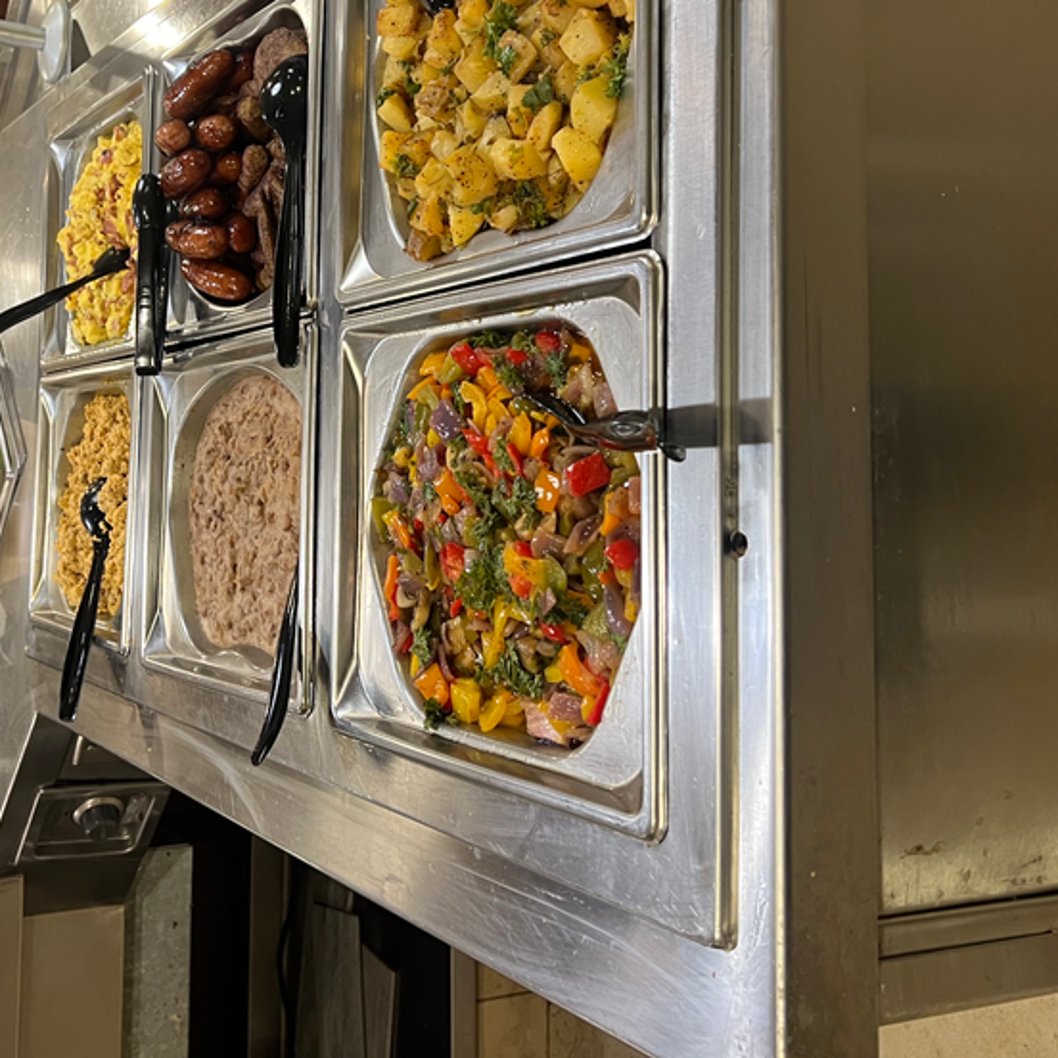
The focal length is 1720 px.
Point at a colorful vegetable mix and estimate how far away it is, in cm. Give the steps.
Position in the image: (506, 537)
Endpoints: (495, 334), (533, 736)
Apparent span = √((533 - 495)² + (736 - 334)²) = 404 px
Actual span ≈ 22.4 cm
Depth = focal length × actual span / apparent span = 1720 × 22.4 / 404 = 95.4 cm
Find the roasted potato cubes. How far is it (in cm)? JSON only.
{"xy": [512, 62], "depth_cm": 99.0}
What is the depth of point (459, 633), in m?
0.996
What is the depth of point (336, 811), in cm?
108.8
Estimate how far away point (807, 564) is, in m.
0.793
